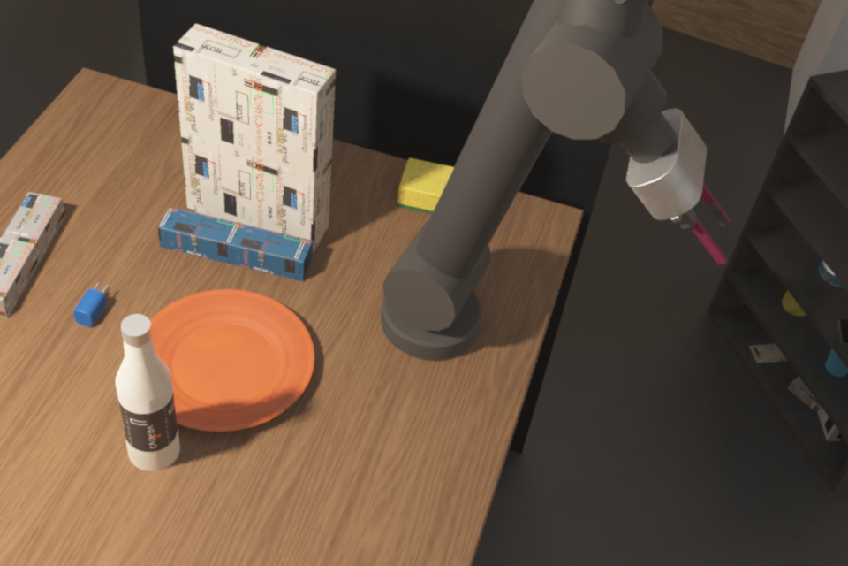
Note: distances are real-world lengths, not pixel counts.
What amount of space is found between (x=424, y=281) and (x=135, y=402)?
1.226 feet

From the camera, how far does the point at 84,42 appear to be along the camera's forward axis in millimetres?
3353

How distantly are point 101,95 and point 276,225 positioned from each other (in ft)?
1.384

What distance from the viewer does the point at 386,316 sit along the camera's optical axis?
1.452 m

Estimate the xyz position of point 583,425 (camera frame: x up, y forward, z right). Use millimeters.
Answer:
(-331, 2579, 370)

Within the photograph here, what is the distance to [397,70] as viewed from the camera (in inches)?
73.22

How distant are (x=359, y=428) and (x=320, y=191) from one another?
13.12 inches

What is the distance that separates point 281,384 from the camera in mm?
1392

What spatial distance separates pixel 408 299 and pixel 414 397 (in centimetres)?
12.6

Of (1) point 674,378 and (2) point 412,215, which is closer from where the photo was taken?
(2) point 412,215

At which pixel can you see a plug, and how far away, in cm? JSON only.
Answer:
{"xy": [90, 306], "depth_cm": 142.0}

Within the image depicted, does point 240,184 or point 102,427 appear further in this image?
point 240,184

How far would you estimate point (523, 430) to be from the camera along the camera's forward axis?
244.6cm

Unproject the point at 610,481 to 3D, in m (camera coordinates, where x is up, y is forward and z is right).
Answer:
(-0.444, 2.483, 0.418)

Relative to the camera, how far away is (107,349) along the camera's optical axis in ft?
4.638

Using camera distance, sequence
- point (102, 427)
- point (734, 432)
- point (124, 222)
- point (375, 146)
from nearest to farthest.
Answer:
point (102, 427)
point (124, 222)
point (375, 146)
point (734, 432)

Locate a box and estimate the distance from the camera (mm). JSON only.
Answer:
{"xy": [236, 243], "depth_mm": 1505}

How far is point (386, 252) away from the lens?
157.6 cm

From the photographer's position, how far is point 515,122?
115.4cm
